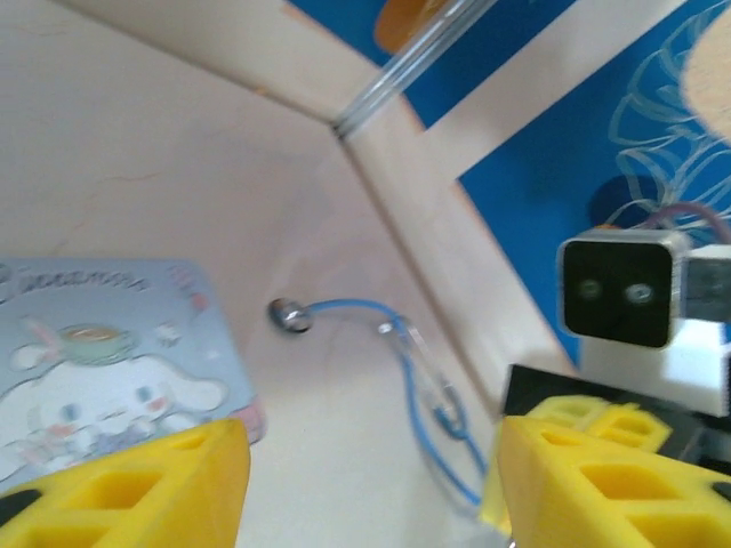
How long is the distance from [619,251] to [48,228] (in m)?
0.360

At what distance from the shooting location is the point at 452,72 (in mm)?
798

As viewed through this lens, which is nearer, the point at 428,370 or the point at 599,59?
the point at 428,370

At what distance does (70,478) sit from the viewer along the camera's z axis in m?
0.067

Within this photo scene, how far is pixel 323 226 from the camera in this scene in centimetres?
62.1

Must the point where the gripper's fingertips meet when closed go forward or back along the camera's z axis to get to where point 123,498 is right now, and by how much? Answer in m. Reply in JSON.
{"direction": "back", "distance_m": 0.021}

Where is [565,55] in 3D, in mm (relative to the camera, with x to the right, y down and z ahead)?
(314, -342, 698)

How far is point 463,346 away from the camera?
778mm

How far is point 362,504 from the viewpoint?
0.395 meters

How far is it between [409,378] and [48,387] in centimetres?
41.4

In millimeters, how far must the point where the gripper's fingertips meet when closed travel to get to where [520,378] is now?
114

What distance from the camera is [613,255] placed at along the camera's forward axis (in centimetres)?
17.2

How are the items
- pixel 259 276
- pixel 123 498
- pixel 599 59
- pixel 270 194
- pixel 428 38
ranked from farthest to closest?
pixel 428 38
pixel 599 59
pixel 270 194
pixel 259 276
pixel 123 498

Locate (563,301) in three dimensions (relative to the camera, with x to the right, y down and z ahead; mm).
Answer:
(83, 12, 188)

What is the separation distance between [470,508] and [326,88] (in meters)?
0.700

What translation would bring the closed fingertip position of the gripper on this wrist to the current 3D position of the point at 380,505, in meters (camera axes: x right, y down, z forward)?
(0.012, 0.178, 0.317)

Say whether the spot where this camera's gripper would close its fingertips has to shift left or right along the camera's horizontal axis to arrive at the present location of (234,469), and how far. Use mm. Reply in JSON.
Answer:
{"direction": "left", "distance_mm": 26}

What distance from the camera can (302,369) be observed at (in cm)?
43.3

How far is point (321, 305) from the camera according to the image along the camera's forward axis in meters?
0.480

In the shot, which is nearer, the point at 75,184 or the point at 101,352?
the point at 101,352

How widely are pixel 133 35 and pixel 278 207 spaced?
289 millimetres

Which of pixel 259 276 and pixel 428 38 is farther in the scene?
pixel 428 38

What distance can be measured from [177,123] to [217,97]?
0.385 feet

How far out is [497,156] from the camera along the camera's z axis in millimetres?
754

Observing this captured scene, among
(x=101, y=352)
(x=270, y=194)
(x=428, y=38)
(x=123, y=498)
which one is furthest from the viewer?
(x=428, y=38)

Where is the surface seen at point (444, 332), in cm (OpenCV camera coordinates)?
(12.5, 9.5, 71.5)

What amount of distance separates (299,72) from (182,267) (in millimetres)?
564
